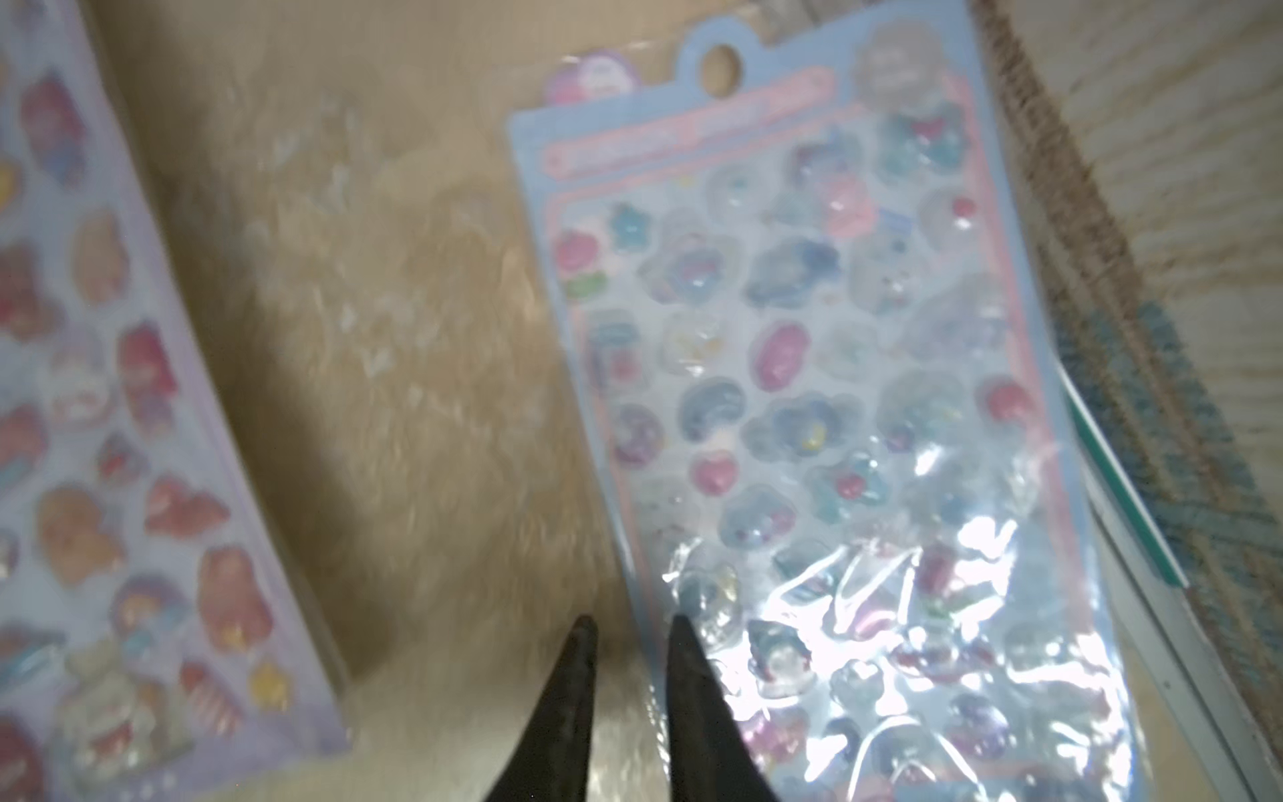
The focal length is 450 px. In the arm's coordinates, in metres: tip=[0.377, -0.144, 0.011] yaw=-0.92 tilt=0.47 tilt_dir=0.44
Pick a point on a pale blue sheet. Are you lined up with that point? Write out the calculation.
Pale blue sheet: at (800, 347)
Going straight down, the gripper lands at: (636, 655)
Gap right in the picture ≈ 0.033 m
Gap up in the picture ≈ 0.060 m
Picture right, in the arm's axes = (cos(yaw), sin(yaw)) = (cos(-0.92), sin(-0.92)) = (0.606, -0.796)
Picture up, in the arm's axes = (-sin(yaw), cos(yaw)) = (0.796, 0.606)
Move = gap right × picture right + gap up × picture up = 0.033 × (0.606, -0.796) + 0.060 × (0.796, 0.606) = (0.068, 0.010) m
Target = tip + move = (0.377, -0.144) + (0.068, 0.010) = (0.445, -0.134) m
Distance to move = √(0.068² + 0.010²) = 0.069 m
Lined up (within 0.02 m)? 0.069 ≥ 0.02, so no
